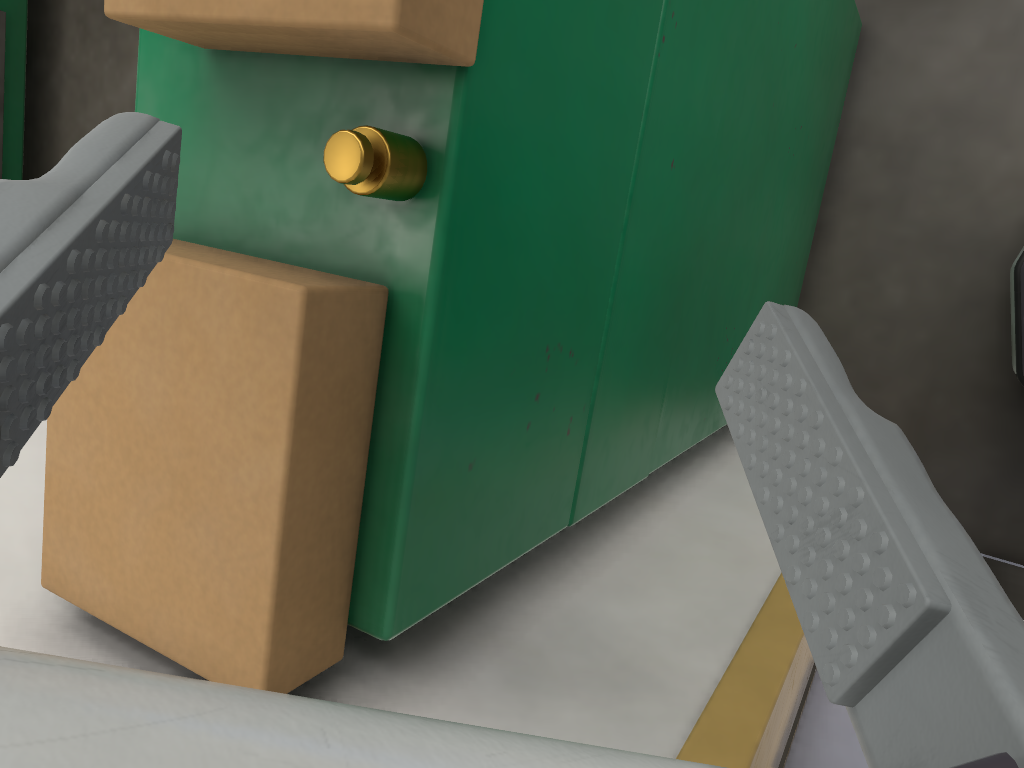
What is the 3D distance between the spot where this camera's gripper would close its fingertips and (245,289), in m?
0.232

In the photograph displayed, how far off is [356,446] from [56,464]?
0.563ft

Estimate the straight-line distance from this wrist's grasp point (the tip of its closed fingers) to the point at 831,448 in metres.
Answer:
0.066

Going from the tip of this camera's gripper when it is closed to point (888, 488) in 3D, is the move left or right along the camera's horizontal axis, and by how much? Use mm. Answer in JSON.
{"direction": "right", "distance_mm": 58}

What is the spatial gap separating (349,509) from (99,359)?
5.75 inches

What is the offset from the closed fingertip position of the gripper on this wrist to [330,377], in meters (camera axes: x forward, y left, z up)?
(0.215, 0.075, -0.017)

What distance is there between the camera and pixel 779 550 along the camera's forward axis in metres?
0.125

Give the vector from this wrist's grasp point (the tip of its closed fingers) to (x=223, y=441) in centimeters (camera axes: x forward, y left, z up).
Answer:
(22.0, 12.5, -4.6)

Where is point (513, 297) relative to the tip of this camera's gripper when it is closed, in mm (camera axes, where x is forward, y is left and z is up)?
(298, -7, 28)

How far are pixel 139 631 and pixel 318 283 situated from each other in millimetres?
209

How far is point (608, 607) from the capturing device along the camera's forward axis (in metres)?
0.581

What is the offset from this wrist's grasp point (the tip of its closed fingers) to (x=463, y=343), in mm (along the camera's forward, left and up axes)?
(262, 19, 1)

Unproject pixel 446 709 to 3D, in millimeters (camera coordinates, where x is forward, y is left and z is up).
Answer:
(433, 35, -176)

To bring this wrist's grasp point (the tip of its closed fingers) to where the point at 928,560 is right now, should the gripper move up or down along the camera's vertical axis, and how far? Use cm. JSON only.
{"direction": "down", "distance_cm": 4.2}

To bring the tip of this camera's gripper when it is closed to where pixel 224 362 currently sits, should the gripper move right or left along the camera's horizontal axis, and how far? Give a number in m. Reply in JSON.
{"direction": "left", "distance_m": 0.123}

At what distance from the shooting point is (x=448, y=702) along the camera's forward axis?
17.31 inches

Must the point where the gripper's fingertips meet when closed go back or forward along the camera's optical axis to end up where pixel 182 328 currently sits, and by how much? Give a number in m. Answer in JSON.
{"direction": "forward", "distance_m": 0.224}

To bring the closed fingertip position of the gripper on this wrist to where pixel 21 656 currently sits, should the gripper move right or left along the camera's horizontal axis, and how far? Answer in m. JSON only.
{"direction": "left", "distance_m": 0.021}

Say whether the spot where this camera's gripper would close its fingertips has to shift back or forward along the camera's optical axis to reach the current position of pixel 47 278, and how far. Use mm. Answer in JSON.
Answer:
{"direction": "back", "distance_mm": 54}

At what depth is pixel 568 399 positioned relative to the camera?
0.548m
